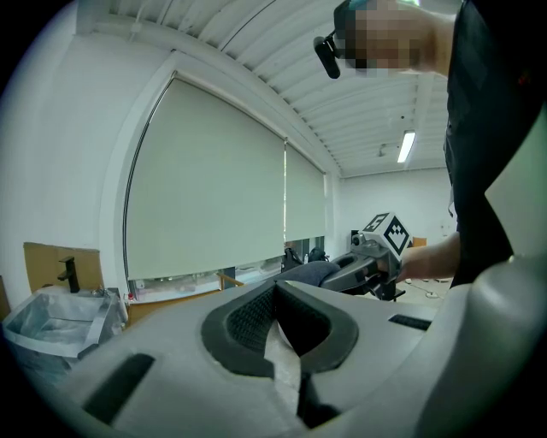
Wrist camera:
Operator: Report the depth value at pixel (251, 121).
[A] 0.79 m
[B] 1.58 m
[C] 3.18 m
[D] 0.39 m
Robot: B
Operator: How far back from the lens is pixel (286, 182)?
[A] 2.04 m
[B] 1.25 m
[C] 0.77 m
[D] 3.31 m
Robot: A
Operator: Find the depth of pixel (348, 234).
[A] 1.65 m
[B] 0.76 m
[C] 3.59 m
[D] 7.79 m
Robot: C
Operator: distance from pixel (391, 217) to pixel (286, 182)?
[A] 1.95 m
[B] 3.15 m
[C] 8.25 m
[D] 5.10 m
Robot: A
